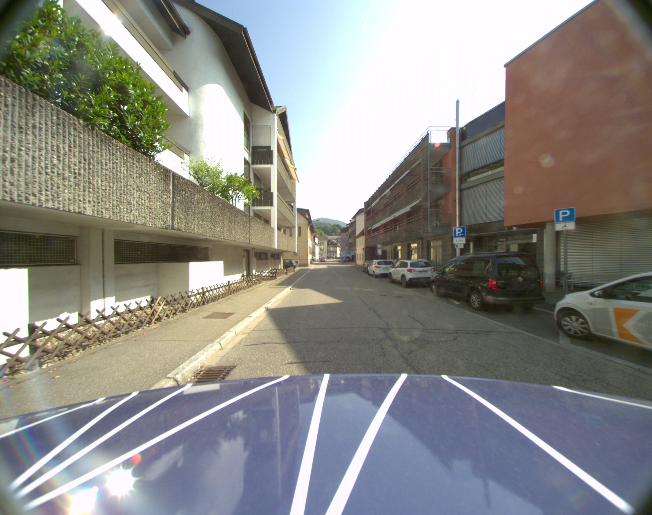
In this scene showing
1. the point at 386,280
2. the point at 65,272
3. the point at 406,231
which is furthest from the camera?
the point at 406,231

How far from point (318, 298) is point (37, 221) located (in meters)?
7.91

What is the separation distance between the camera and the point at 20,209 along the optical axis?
2.62m

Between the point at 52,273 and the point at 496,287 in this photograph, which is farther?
the point at 496,287

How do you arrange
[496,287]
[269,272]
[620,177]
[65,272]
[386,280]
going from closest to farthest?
[65,272], [496,287], [620,177], [386,280], [269,272]

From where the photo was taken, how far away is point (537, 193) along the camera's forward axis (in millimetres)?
9594

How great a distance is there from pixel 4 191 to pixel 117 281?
12.4 feet

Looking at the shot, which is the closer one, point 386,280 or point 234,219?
point 234,219

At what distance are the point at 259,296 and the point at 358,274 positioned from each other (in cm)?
1442

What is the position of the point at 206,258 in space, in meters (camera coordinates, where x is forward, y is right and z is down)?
(10.05, -5.30, -0.05)

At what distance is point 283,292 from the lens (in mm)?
11029

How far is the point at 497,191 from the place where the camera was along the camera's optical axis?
13547 mm

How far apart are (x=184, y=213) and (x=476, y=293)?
8.95m

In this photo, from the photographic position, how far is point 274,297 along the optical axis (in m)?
9.69

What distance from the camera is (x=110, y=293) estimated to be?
5320mm

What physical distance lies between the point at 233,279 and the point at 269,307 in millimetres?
5352

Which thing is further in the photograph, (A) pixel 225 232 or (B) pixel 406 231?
(B) pixel 406 231

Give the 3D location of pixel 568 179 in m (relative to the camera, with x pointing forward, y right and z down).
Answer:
(8.66, 9.14, -3.04)

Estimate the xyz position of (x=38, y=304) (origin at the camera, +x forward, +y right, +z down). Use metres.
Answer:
(4.06, -5.13, 0.80)

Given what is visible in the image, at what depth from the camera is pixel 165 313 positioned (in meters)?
5.28

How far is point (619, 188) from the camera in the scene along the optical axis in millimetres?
7509

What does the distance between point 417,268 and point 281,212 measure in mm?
10173

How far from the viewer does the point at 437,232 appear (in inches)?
629
